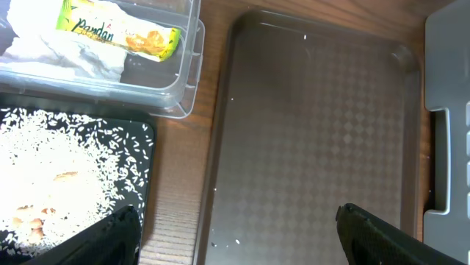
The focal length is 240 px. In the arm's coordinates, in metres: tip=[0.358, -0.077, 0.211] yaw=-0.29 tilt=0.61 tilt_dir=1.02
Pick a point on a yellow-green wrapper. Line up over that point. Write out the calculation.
Yellow-green wrapper: pixel (117, 29)
Where the gripper would land: (206, 181)
Offset right in the picture ~ -0.115 m
Offset up in the picture ~ 0.185 m
Picture right, in the arm's axes = (cos(yaw), sin(yaw)) = (cos(-0.29), sin(-0.29)) = (0.958, -0.286)
Picture up, in the arm's axes = (-sin(yaw), cos(yaw)) = (0.286, 0.958)
Move = offset right * picture right + offset up * picture up = -0.115 * (0.958, -0.286) + 0.185 * (0.286, 0.958) = (-0.057, 0.210) m
New position = tip + move = (0.358, -0.077) + (-0.057, 0.210) = (0.301, 0.133) m
Length of the move = sqrt((-0.057)**2 + 0.210**2) = 0.218 m
Lined up to begin with (within 0.02 m)? 0.218 >= 0.02, so no
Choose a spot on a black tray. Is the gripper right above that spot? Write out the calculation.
Black tray: pixel (143, 147)
Where the gripper would land: (206, 181)
Offset right in the picture ~ -0.079 m
Offset up in the picture ~ 0.042 m
Picture right, in the arm's axes = (cos(yaw), sin(yaw)) = (cos(-0.29), sin(-0.29)) = (0.958, -0.286)
Picture up, in the arm's axes = (-sin(yaw), cos(yaw)) = (0.286, 0.958)
Move = offset right * picture right + offset up * picture up = -0.079 * (0.958, -0.286) + 0.042 * (0.286, 0.958) = (-0.064, 0.063) m
New position = tip + move = (0.358, -0.077) + (-0.064, 0.063) = (0.294, -0.014) m
Length of the move = sqrt((-0.064)**2 + 0.063**2) = 0.090 m
Lined up (within 0.02 m)? 0.090 >= 0.02, so no
